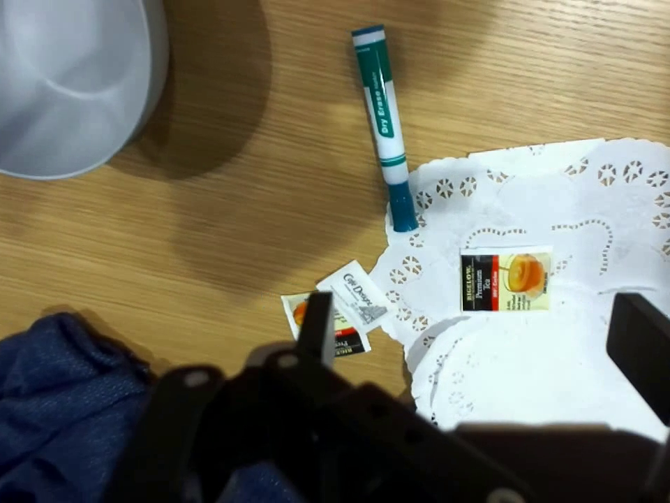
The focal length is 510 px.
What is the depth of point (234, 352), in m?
0.44
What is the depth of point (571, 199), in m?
0.35
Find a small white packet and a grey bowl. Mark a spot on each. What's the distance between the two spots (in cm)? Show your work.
Small white packet: at (365, 306), depth ≈ 40.5 cm
Grey bowl: at (45, 68), depth ≈ 34.5 cm
Gap in the image plane ≈ 27.1 cm
Depth gap = 40.5 − 34.5 = 6.0 cm
Straight-line distance = √(gap in the image plane² + depth gap²) = √(27.1² + 6.0²) = 27.8 cm
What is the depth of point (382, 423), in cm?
8.8
